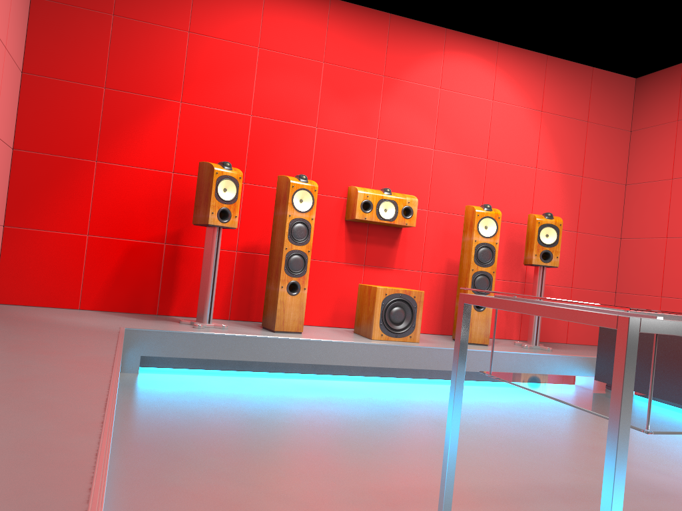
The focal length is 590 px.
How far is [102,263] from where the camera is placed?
3.98 metres

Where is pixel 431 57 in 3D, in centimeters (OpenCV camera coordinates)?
(73, -160, 478)

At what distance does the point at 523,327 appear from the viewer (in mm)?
5104

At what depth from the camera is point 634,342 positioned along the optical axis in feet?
3.27

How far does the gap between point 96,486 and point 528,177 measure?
4.64 meters

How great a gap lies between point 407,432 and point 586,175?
3.59 metres

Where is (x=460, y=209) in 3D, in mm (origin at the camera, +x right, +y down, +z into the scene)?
(988, -377, 4883)

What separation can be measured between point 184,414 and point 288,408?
1.71 ft

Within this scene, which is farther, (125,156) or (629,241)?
(629,241)

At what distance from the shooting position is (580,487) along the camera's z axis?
2.16 m

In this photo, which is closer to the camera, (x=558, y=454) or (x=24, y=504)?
(x=24, y=504)

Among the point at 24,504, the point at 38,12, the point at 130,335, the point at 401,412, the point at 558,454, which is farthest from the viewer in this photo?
the point at 38,12

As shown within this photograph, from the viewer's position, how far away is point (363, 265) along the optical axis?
4605mm

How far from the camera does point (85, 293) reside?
156 inches

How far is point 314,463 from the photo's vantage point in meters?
2.12

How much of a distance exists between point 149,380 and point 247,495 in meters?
1.58

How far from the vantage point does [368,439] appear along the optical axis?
2.49 meters

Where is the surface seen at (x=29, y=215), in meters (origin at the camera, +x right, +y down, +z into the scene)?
(-2.02, -0.26, 3.84)

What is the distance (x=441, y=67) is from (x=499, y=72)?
0.56 m

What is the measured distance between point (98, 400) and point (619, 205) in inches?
198

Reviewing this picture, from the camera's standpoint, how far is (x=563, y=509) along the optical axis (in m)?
1.93

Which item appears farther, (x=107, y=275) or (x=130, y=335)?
(x=107, y=275)

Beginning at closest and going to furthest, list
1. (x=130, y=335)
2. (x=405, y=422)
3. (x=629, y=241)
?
(x=405, y=422)
(x=130, y=335)
(x=629, y=241)
